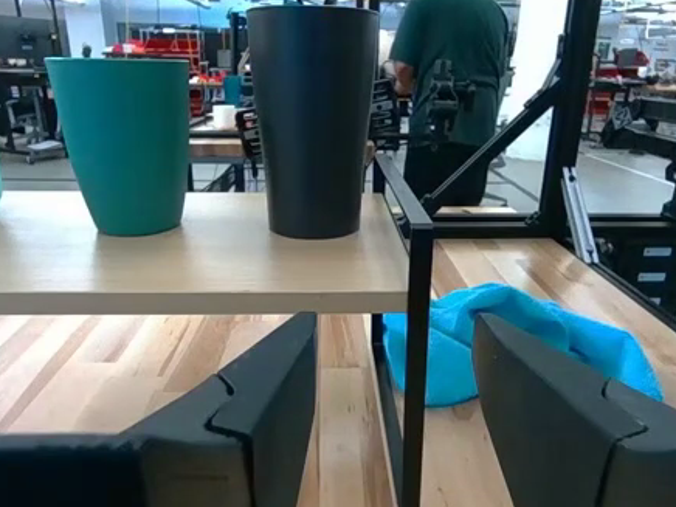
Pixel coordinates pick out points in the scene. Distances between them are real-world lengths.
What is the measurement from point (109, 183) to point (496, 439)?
267 millimetres

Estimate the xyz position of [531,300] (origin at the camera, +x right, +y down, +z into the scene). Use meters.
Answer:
(0.161, 0.039, 0.413)

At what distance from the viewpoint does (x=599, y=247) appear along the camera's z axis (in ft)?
2.51

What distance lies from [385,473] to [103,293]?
0.20 metres

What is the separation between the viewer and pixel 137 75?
0.27 m

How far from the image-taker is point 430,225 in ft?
0.73

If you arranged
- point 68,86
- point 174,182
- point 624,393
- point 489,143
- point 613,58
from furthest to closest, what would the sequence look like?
point 613,58 → point 489,143 → point 174,182 → point 68,86 → point 624,393

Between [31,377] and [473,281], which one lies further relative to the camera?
[473,281]

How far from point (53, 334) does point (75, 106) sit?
27.5cm

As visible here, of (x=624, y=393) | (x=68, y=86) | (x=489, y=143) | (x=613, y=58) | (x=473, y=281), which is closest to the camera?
(x=624, y=393)

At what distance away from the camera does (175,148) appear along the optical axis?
0.30 m

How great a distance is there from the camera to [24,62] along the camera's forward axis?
189.91 inches

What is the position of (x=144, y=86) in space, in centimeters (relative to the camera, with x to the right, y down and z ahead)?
(-10.5, -9.1, 27.5)

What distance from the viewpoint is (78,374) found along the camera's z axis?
40.9cm

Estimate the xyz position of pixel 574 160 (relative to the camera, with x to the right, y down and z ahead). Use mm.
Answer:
(352, -139, 731)

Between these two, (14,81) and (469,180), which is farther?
(14,81)

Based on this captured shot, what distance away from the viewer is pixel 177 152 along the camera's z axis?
306 mm

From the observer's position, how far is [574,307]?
0.55 meters

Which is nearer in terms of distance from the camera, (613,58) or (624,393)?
(624,393)

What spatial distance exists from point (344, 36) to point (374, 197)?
0.15 metres

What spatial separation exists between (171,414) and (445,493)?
280 mm

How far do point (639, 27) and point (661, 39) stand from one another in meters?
0.24

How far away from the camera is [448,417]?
368 millimetres
